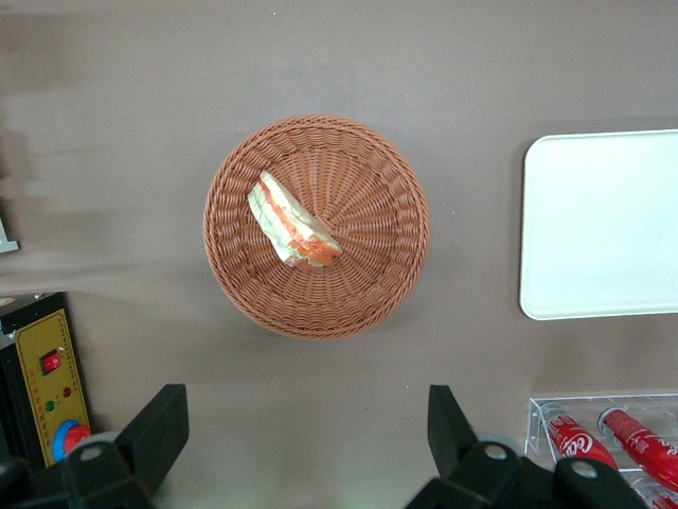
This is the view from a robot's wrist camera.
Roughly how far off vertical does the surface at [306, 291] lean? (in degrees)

86

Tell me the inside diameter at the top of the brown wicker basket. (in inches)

10.8

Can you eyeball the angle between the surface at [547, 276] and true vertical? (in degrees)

90

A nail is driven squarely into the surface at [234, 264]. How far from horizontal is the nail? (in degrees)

33

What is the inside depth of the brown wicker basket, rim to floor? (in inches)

1.8

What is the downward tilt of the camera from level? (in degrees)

80

